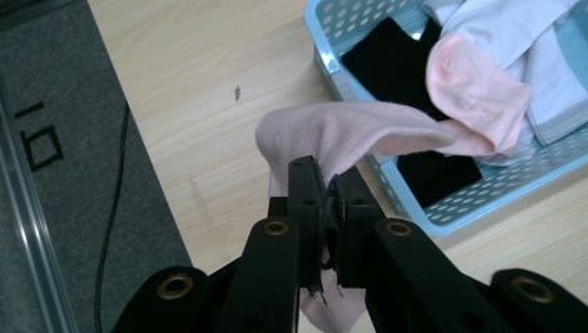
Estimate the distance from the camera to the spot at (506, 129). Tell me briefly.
About 25.5 centimeters.
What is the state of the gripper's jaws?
The jaws are closed around a piece of pink fabric.
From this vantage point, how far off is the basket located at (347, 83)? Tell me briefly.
Estimated at 23.4 centimeters.
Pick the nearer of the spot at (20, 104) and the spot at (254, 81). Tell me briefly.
The spot at (254, 81).
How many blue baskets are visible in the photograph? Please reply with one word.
One
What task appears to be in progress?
A soft garment, apparently a sock, is being moved into or out of a basket.
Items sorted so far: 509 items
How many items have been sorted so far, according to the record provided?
509 items
